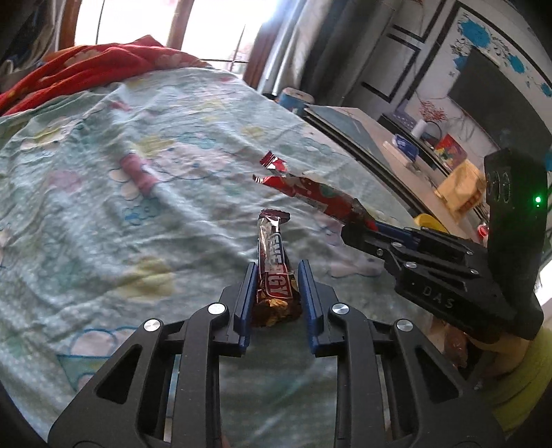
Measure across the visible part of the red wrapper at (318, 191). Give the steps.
True size ≈ 1.9 cm
Opposite edges: (312, 206), (323, 183)
Size in pixels = √((323 − 312)² + (206 − 183)²) = 25 px
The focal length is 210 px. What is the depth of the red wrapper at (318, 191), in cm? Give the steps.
Distance = focal length × true size / size in pixels = 210 × 1.9 / 25 = 16.0 cm
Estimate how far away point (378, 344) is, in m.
0.061
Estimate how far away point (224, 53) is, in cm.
135.6
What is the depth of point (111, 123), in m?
0.156
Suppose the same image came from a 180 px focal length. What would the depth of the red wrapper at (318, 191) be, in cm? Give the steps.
Distance = focal length × true size / size in pixels = 180 × 1.9 / 25 = 13.7 cm
